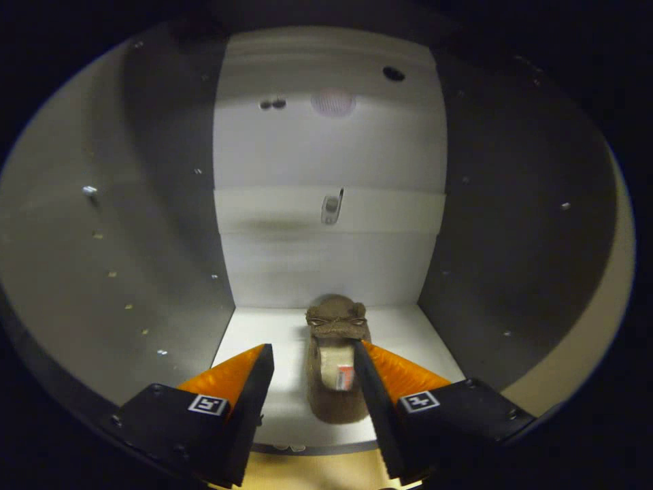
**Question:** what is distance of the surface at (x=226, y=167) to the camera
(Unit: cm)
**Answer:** 26.1 cm.

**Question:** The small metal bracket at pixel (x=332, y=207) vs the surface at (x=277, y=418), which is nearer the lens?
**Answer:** The surface at (x=277, y=418).

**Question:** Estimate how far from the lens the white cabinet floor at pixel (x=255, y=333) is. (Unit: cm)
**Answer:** 28.4 cm.

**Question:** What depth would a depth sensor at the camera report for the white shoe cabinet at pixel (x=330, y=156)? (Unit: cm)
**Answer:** 26.9 cm.

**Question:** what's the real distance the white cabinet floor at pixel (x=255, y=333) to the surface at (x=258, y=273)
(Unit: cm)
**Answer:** 10.5 cm.

